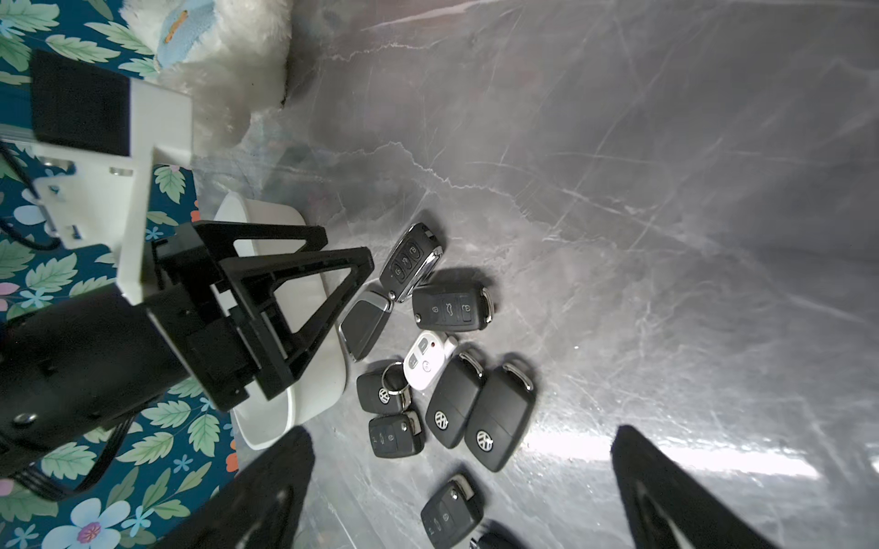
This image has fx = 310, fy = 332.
Question: After a left-right flip of the image, is the small car key at (450, 307) to the left or right of the white plush bear?
Answer: left

Question: Sorting objects by depth in ascending order, with depth measured from the camera, which comes first, the black key fob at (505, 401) or the white plush bear?
Answer: the black key fob

Question: If the white plush bear were slid straight up to the top edge of the photo, would it still be in the left half?
Answer: yes

Question: Suppose a radar at the camera lens pinged once. Would the echo off the black key fob arrive before the echo off the white plush bear?
Answer: yes

